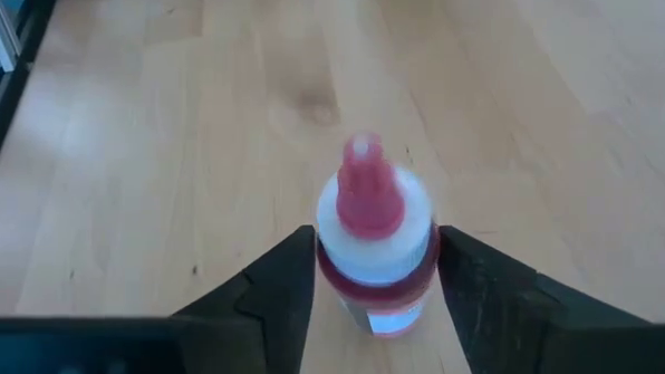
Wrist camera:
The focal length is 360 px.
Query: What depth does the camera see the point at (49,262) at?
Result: 19.0 cm
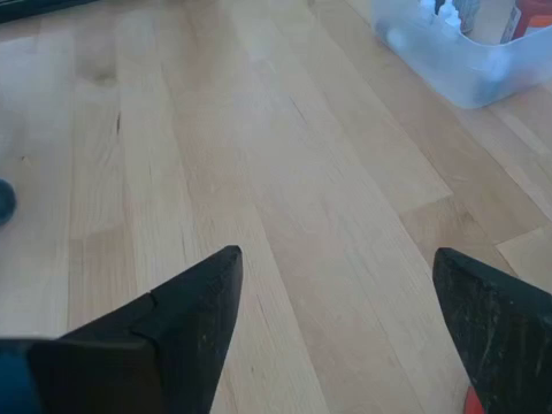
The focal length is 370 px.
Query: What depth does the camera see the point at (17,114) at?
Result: 40.0 cm
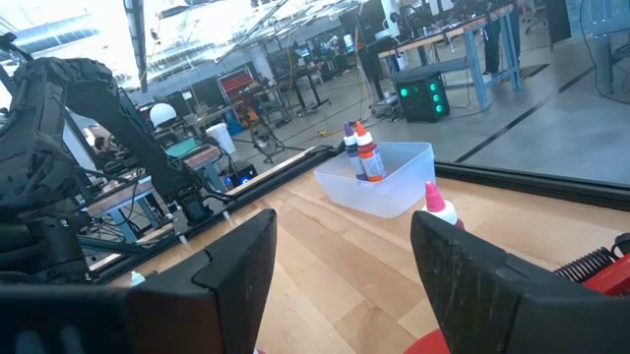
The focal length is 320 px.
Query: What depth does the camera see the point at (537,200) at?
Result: 37.8 cm
